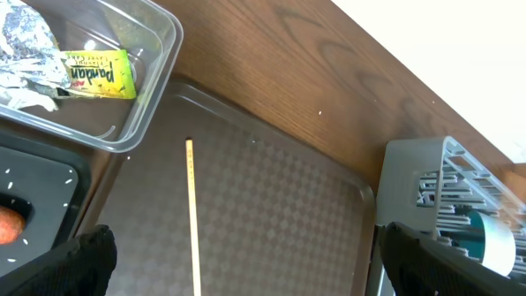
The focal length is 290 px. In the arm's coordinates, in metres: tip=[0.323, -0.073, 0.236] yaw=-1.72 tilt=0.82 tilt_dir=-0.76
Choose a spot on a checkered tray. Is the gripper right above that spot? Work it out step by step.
Checkered tray: pixel (285, 210)
Going straight down, the gripper lands at: (121, 204)
Offset right in the picture: about 0.215 m
Offset up in the picture: about -0.010 m
Picture right, in the arm's axes = (cos(yaw), sin(yaw)) = (cos(-1.72), sin(-1.72)) = (-0.149, -0.989)
Picture up, in the arm's axes = (-sin(yaw), cos(yaw)) = (0.989, -0.149)
Move = offset right * picture right + offset up * picture up = 0.215 * (-0.149, -0.989) + (-0.010) * (0.989, -0.149) = (-0.042, -0.211) m
Target = tip + move = (0.323, -0.073) + (-0.042, -0.211) = (0.281, -0.284) m
Length of the move = sqrt((-0.042)^2 + (-0.211)^2) = 0.215 m
Lined up (within 0.02 m)? 0.215 >= 0.02, so no
